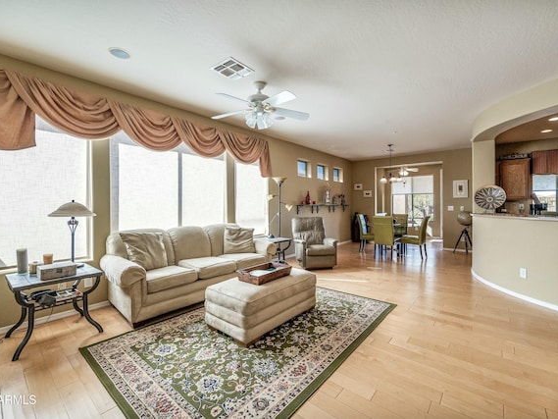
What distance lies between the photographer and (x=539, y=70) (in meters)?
2.82

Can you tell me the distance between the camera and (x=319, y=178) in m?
7.33

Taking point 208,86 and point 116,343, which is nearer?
point 116,343

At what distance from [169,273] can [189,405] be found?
161cm

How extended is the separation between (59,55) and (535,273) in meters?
6.08

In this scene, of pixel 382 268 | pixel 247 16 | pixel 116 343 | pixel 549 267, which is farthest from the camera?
pixel 382 268

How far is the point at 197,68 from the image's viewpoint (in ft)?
9.10

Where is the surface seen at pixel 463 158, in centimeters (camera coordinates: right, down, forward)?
(506, -140, 701)

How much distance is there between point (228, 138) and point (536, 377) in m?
4.61

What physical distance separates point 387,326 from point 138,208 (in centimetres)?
352

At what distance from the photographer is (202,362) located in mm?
2095

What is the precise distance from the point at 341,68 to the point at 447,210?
20.6 ft

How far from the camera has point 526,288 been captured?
343 cm

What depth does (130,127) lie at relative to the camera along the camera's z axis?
10.9ft

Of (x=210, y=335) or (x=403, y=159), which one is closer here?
(x=210, y=335)

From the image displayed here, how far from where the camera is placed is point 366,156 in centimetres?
818

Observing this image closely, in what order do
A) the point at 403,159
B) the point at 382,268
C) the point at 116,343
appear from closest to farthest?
1. the point at 116,343
2. the point at 382,268
3. the point at 403,159

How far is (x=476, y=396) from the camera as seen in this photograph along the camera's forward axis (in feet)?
5.58

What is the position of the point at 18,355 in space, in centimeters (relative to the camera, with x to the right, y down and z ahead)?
(-219, 123, 215)

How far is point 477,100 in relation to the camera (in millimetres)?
3676

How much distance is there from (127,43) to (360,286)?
418cm

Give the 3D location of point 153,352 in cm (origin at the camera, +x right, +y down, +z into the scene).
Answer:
(-110, 125, 224)

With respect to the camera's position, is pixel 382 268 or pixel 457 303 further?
pixel 382 268
